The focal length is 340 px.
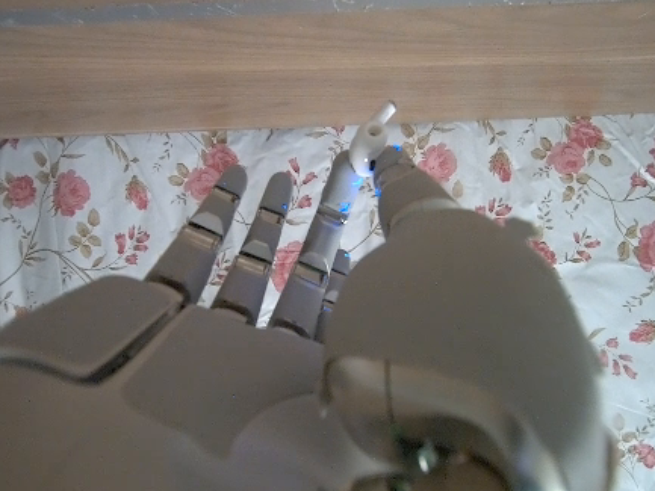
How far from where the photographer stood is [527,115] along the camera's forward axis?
53.4 centimetres

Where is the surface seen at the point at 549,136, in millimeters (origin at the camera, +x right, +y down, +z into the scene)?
(354, -161, 554)

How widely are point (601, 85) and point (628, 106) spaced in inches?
4.93

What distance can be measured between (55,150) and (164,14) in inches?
15.29

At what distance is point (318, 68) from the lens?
358 mm

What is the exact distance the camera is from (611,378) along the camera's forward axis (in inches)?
21.93

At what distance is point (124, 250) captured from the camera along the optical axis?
53.5 cm

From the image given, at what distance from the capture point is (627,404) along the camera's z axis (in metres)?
0.557

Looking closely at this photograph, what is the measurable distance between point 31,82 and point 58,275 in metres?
0.296

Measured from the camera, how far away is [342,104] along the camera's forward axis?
0.453 m

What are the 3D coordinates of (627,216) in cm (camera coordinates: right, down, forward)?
(47.8, -4.2, 55.8)

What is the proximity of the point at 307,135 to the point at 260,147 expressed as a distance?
78mm

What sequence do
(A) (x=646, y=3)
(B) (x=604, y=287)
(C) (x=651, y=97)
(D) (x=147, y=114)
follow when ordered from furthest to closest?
(B) (x=604, y=287), (C) (x=651, y=97), (D) (x=147, y=114), (A) (x=646, y=3)

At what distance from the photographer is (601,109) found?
530 mm

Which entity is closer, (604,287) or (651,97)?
(651,97)

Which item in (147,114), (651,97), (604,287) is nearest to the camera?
(147,114)

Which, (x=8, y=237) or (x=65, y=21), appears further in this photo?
(x=8, y=237)

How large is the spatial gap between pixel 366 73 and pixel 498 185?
30.1cm

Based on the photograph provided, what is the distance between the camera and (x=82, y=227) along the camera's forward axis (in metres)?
0.521

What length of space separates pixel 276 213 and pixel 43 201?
1.833ft

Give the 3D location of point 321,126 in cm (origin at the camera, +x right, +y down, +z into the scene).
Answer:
(-1.0, -16.9, 51.8)

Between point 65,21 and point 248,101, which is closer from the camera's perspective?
point 65,21

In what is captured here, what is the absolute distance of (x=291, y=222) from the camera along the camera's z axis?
0.547 metres
